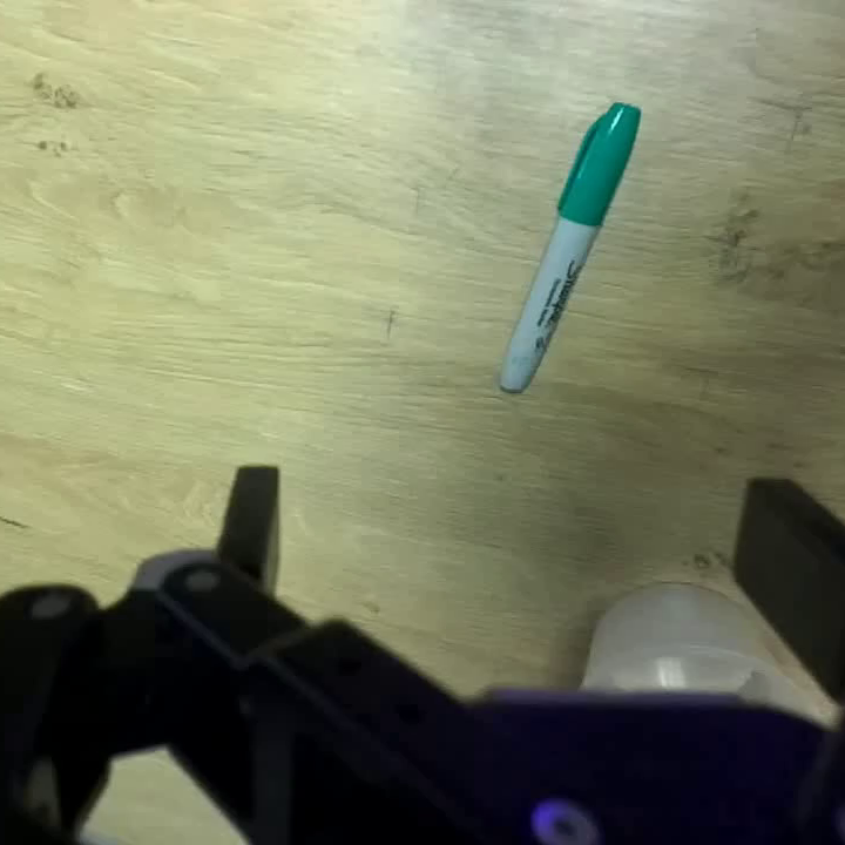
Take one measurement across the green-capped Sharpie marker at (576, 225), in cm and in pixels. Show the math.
Actual size ≈ 14.1 cm
Endpoints: (512, 392), (623, 104)
Size in the image = √((623 - 512)² + (392 - 104)²) = 309 px
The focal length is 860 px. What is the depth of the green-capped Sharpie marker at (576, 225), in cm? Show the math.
Depth = focal length × actual size / size in the image = 860 × 14.1 / 309 = 39.2 cm
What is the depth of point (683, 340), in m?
0.404
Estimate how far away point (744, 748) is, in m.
0.089
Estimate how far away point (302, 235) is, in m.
0.429
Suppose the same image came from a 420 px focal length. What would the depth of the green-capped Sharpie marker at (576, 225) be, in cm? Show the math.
Depth = focal length × actual size / size in the image = 420 × 14.1 / 309 = 19.2 cm
